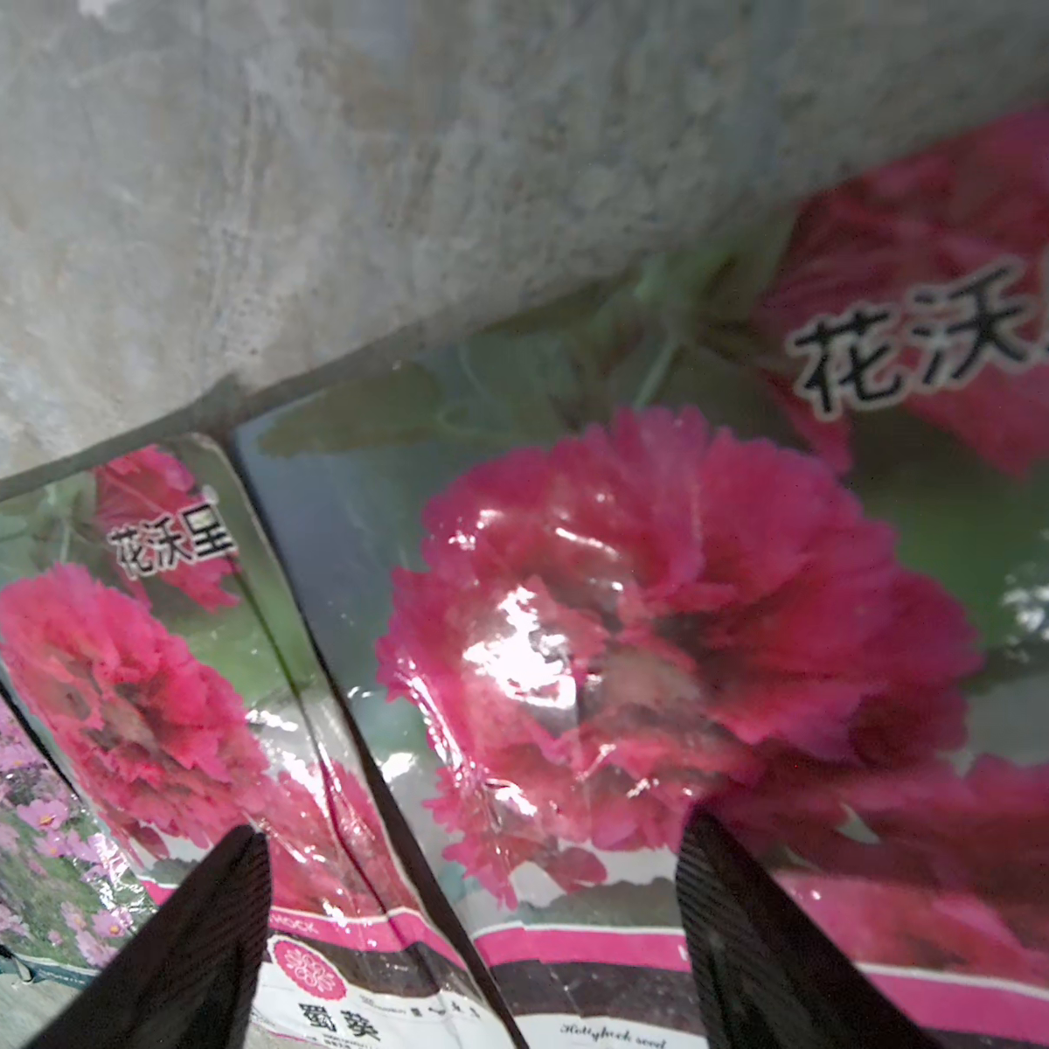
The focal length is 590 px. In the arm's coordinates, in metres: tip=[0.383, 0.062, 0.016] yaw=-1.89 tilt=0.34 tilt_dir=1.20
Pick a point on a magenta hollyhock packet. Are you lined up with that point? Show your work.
Magenta hollyhock packet: at (115, 587)
Where the gripper would land: (483, 800)
Error right in the image ≈ -0.076 m
Error up in the image ≈ 0.026 m
Image right, in the arm's axes = (cos(yaw), sin(yaw)) = (cos(-1.89), sin(-1.89)) = (-0.314, -0.949)
Image up, in the arm's axes = (-sin(yaw), cos(yaw)) = (0.949, -0.314)
Move = error right × image right + error up × image up = -0.076 × (-0.314, -0.949) + 0.026 × (0.949, -0.314) = (0.049, 0.064) m
Goal = tip + move = (0.383, 0.062) + (0.049, 0.064) = (0.432, 0.126) m
Length of the move = √(0.049² + 0.064²) = 0.081 m
Lined up (within 0.02 m)? 0.081 ≥ 0.02, so no
